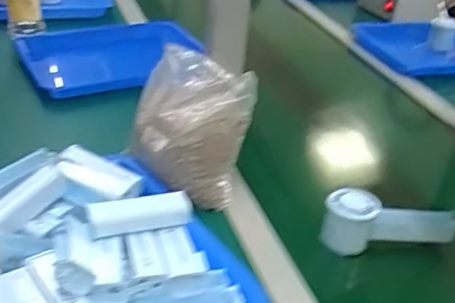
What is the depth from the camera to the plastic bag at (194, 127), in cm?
73.2
